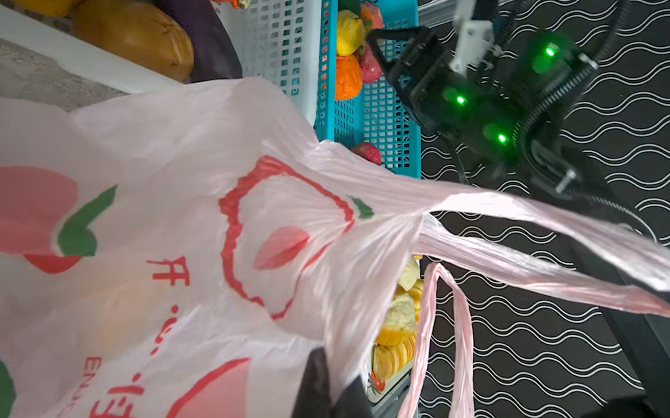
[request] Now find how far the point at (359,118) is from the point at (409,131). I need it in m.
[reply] Roughly 0.089 metres in a straight line.
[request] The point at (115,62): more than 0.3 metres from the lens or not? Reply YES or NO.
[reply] NO.
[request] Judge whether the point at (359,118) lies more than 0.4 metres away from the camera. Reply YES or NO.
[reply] YES.
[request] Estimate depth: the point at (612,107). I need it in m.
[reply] It's 0.578 metres away.
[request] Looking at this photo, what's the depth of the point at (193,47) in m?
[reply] It's about 0.292 metres away.
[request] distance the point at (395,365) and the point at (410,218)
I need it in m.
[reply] Roughly 0.578 metres.
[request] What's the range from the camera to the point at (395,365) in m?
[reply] Roughly 0.633 metres from the viewpoint.
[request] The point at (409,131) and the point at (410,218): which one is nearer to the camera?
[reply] It's the point at (410,218).
